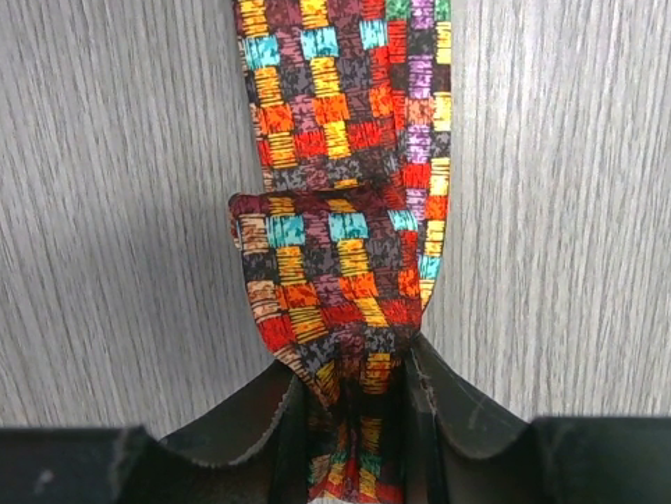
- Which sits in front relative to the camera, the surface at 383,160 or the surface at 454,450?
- the surface at 454,450
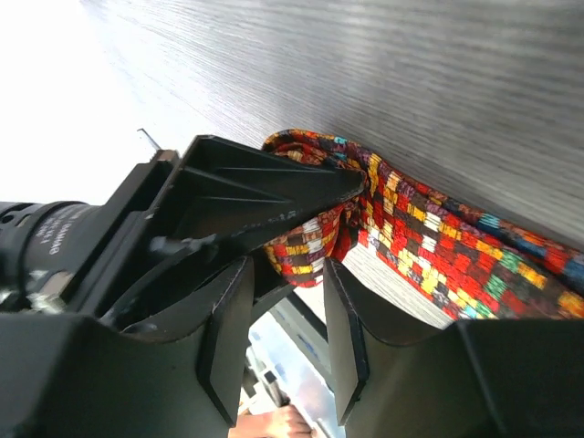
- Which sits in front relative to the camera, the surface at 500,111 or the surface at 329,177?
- the surface at 500,111
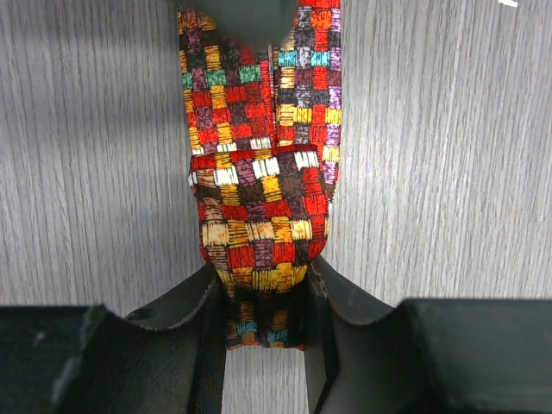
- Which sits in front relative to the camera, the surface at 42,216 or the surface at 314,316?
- the surface at 314,316
